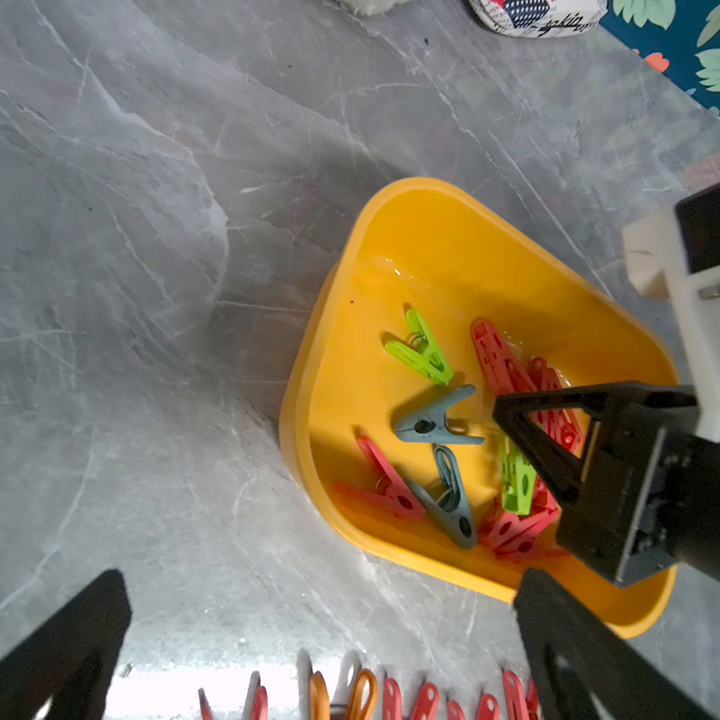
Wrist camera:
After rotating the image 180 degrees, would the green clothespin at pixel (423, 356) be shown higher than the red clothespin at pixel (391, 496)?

no

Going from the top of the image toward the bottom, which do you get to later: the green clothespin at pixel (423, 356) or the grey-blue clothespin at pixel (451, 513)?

the grey-blue clothespin

